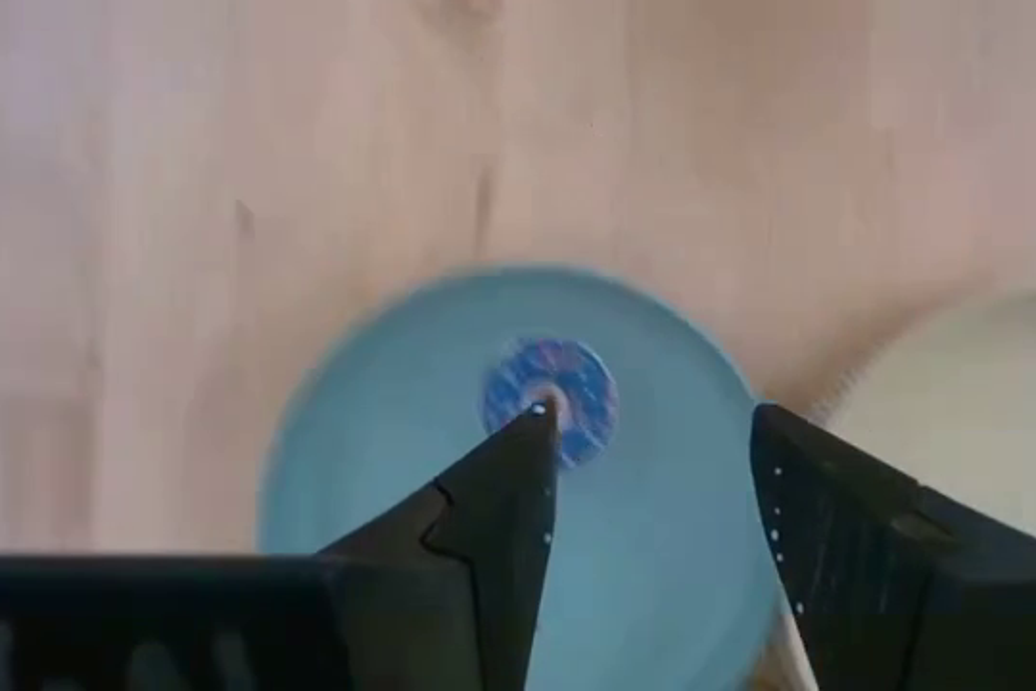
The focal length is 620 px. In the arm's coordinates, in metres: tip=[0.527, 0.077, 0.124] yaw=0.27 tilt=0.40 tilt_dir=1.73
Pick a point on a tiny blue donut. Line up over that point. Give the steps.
Tiny blue donut: at (584, 377)
Spot straight below the gripper: (602, 408)
Gap right in the image ≈ -0.007 m
Gap up in the image ≈ 0.011 m
Image right, in the arm's axes = (cos(yaw), sin(yaw)) = (cos(0.27), sin(0.27)) = (0.964, 0.267)
Image up, in the arm's axes = (-sin(yaw), cos(yaw)) = (-0.267, 0.964)
Move = gap right × image right + gap up × image up = -0.007 × (0.964, 0.267) + 0.011 × (-0.267, 0.964) = (-0.010, 0.009) m
Goal = tip + move = (0.527, 0.077) + (-0.010, 0.009) = (0.517, 0.086) m
Length of the move = √((-0.010)² + 0.009²) = 0.013 m
Lined up already (within 0.02 m)? 0.013 < 0.02, so yes
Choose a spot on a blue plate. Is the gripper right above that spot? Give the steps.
Blue plate: at (363, 442)
Spot straight below the gripper: (602, 408)
Gap right in the image ≈ -0.086 m
Gap up in the image ≈ -0.012 m
Image right, in the arm's axes = (cos(yaw), sin(yaw)) = (cos(0.27), sin(0.27)) = (0.964, 0.267)
Image up, in the arm's axes = (-sin(yaw), cos(yaw)) = (-0.267, 0.964)
Move = gap right × image right + gap up × image up = -0.086 × (0.964, 0.267) + (-0.012) × (-0.267, 0.964) = (-0.080, -0.035) m
Goal = tip + move = (0.527, 0.077) + (-0.080, -0.035) = (0.447, 0.042) m
Length of the move = √((-0.080)² + (-0.035)²) = 0.087 m
Lined up (within 0.02 m)? 0.087 ≥ 0.02, so no
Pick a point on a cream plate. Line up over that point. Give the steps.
Cream plate: at (1017, 415)
Spot straight below the gripper: (602, 408)
Gap right in the image ≈ 0.162 m
Gap up in the image ≈ -0.002 m
Image right, in the arm's axes = (cos(yaw), sin(yaw)) = (cos(0.27), sin(0.27)) = (0.964, 0.267)
Image up, in the arm's axes = (-sin(yaw), cos(yaw)) = (-0.267, 0.964)
Move = gap right × image right + gap up × image up = 0.162 × (0.964, 0.267) + (-0.002) × (-0.267, 0.964) = (0.157, 0.041) m
Goal = tip + move = (0.527, 0.077) + (0.157, 0.041) = (0.684, 0.118) m
Length of the move = √(0.157² + 0.041²) = 0.162 m
Lined up already (within 0.02 m)? 0.162 ≥ 0.02, so no
